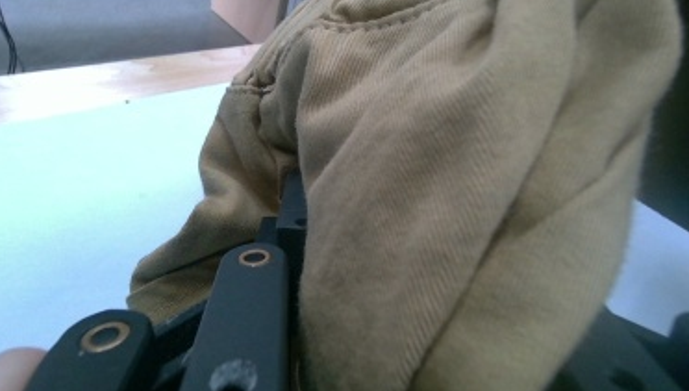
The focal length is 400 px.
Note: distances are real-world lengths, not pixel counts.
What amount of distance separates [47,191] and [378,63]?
0.864 ft

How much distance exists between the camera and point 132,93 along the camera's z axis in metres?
0.377

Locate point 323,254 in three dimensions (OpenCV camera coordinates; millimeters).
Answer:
(-4, 11, 73)

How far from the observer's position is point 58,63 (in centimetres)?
147.6

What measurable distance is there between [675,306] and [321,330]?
1.287ft

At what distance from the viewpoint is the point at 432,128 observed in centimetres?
6.2

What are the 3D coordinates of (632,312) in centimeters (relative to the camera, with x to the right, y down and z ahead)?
(22.5, 9.1, 32.4)

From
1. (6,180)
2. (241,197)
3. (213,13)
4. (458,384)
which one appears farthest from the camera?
(213,13)

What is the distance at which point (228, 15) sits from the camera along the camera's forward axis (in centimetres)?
209.1

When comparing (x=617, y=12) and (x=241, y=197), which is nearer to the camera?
(x=617, y=12)

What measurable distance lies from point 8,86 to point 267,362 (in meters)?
0.417

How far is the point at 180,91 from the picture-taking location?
36.8 cm

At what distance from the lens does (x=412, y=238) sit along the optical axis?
62 mm

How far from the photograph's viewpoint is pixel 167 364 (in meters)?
0.070

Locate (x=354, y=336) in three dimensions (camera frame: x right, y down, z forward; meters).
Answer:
(0.002, 0.023, 0.066)

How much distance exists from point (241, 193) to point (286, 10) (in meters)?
1.893

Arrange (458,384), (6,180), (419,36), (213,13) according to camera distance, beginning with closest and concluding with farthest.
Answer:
1. (458,384)
2. (419,36)
3. (6,180)
4. (213,13)

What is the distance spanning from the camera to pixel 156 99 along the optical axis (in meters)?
0.351

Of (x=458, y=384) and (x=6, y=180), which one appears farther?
(x=6, y=180)

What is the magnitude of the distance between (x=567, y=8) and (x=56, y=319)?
246 mm

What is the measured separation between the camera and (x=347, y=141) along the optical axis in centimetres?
7.5

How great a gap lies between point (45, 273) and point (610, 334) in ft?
0.842
